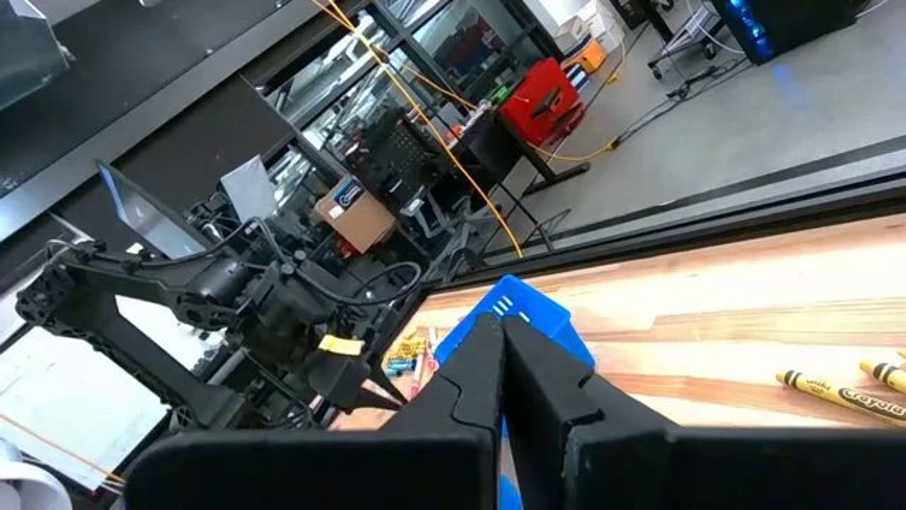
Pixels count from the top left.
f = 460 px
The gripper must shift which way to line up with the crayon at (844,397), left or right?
Going by the photo, right.

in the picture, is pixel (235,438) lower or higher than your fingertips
In the picture, pixel (235,438) appears lower than the fingertips.

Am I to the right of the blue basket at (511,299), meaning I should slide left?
no

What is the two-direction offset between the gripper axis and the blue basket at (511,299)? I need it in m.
It's 0.040 meters to the right and 0.157 meters down in the gripper's frame.

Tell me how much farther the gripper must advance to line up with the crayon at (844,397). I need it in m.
Something like 0.085 meters.

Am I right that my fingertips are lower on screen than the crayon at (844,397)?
No.

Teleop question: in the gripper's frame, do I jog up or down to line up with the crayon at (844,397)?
In the end effector's frame, pointing straight at the crayon at (844,397) requires the gripper to move down.

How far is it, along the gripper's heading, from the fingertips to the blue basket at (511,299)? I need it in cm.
33.6 centimeters or so.

